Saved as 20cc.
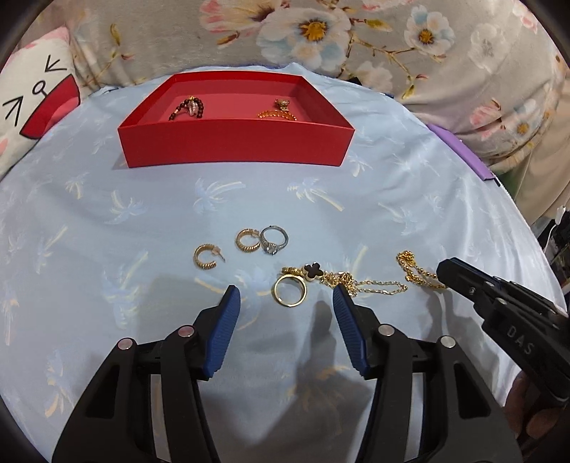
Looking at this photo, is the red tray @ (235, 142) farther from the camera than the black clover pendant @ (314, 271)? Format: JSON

{"answer": true}

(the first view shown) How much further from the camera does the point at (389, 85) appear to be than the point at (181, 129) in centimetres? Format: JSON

{"answer_cm": 30.8}

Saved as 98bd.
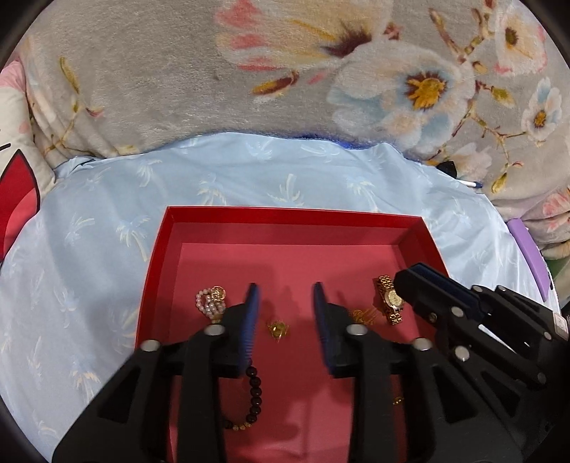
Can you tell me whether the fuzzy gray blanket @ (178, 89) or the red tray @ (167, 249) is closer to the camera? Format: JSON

{"answer": "red tray"}

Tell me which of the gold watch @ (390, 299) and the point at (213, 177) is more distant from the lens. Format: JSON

{"answer": "point at (213, 177)"}

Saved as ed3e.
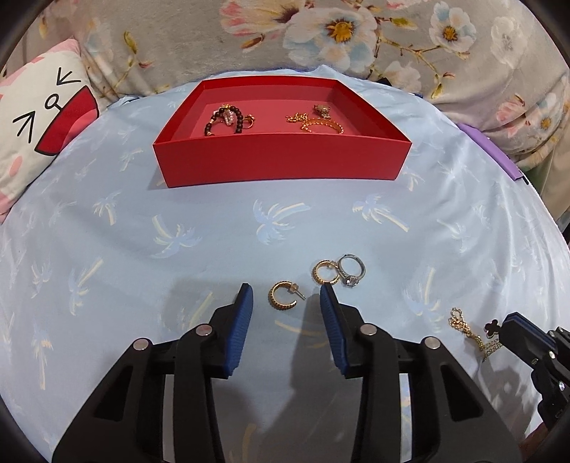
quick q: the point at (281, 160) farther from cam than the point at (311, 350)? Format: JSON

{"answer": true}

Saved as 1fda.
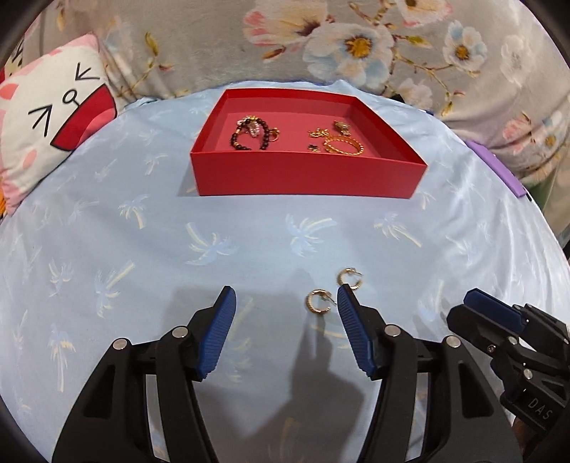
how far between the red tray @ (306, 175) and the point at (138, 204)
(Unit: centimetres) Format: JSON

{"answer_cm": 17.3}

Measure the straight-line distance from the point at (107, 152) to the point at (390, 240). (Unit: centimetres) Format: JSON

{"answer_cm": 42.6}

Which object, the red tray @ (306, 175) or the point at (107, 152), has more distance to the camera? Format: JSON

{"answer": "point at (107, 152)"}

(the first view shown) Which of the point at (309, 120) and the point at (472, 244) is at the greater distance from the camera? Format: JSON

{"answer": "point at (309, 120)"}

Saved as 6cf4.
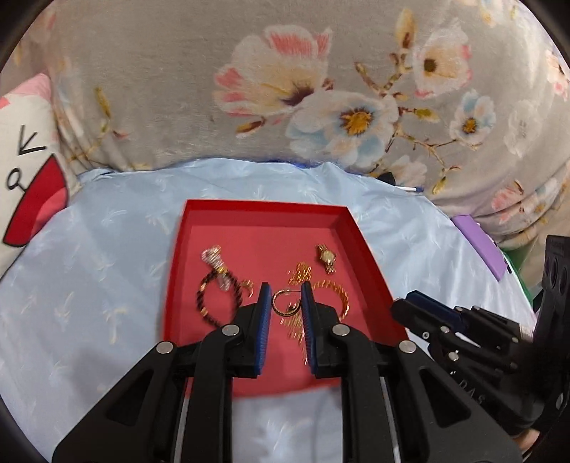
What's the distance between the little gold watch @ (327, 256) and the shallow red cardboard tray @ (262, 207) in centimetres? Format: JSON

{"answer_cm": 11.5}

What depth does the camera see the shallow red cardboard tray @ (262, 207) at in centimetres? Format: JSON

{"answer_cm": 30.7}

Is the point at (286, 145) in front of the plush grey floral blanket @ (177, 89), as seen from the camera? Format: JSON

{"answer": false}

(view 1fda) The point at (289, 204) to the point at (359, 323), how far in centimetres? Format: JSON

{"answer_cm": 14.0}

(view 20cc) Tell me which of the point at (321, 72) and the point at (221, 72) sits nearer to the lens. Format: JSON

{"answer": "point at (221, 72)"}

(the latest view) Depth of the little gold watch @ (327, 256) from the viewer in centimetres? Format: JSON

{"answer_cm": 29.9}

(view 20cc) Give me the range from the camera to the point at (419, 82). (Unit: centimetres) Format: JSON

{"answer_cm": 44.3}

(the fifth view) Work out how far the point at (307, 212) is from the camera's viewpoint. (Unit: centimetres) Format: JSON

{"answer_cm": 32.7}

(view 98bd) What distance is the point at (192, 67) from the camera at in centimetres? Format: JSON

{"answer_cm": 17.9}

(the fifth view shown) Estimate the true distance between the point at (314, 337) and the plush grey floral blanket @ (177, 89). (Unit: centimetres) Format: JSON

{"answer_cm": 38.1}

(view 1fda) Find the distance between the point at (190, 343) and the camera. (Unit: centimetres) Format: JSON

{"answer_cm": 6.9}

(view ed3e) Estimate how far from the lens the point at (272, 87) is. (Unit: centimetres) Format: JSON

{"answer_cm": 32.1}

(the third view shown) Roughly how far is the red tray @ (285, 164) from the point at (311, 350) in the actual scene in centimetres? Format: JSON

{"answer_cm": 14.7}

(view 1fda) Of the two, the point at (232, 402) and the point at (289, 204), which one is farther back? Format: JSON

{"answer": "point at (289, 204)"}

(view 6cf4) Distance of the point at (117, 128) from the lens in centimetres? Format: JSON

{"answer_cm": 28.7}

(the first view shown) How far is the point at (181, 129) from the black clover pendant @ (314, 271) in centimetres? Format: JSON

{"answer_cm": 16.5}

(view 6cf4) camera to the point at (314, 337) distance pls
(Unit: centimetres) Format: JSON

{"answer_cm": 7.5}

